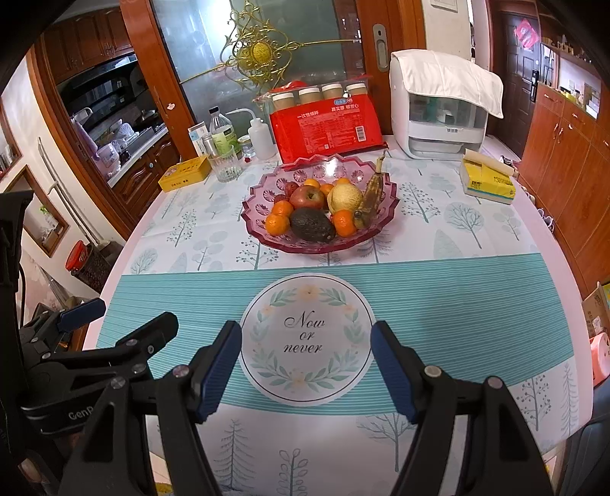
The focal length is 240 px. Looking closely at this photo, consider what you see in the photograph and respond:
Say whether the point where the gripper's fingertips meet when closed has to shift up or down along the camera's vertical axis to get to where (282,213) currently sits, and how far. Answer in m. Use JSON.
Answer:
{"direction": "up", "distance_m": 0.122}

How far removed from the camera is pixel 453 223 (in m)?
0.388

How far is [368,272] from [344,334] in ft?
0.355

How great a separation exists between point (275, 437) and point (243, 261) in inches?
11.87

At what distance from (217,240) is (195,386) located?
0.437m

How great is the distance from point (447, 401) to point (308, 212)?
348mm

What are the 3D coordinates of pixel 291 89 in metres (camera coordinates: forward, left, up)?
(0.484, 0.037, 0.451)

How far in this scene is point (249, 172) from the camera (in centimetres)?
62.2

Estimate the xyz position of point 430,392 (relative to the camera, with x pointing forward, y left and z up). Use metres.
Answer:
(0.069, -0.047, -0.049)

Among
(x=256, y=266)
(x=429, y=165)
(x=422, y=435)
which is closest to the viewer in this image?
(x=422, y=435)

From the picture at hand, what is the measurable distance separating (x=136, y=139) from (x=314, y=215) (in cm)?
172.5

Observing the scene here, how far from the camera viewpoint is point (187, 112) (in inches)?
24.29

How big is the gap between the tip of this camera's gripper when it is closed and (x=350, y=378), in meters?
0.191

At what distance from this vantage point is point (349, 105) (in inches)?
19.39

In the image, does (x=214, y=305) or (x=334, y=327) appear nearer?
(x=334, y=327)

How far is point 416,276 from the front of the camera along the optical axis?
0.342 m

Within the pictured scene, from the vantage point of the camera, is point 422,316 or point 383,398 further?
point 422,316

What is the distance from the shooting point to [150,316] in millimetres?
382

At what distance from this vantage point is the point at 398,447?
202mm

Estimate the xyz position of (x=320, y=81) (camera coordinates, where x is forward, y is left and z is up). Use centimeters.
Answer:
(56.1, -4.6, 56.2)

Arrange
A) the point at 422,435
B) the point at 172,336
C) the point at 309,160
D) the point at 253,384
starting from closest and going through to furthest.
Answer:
the point at 422,435, the point at 172,336, the point at 253,384, the point at 309,160

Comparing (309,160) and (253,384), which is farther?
(309,160)

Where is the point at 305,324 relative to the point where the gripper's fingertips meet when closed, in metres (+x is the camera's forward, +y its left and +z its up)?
(0.200, 0.001, -0.054)

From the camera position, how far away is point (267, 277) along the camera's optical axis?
0.391 metres

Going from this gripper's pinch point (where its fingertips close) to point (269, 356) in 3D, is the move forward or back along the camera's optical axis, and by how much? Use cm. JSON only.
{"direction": "forward", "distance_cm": 17.9}

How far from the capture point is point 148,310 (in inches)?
15.48

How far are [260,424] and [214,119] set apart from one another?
757 mm
